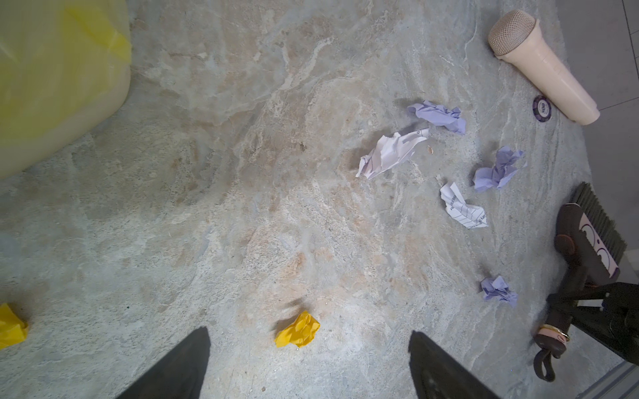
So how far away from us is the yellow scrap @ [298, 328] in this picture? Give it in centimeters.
roughly 21.7cm

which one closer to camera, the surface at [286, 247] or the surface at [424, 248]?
the surface at [286, 247]

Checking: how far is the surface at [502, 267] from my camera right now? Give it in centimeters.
roughly 32.2cm

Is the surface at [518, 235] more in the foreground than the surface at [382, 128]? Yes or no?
no

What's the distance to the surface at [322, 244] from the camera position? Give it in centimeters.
roughly 24.8cm

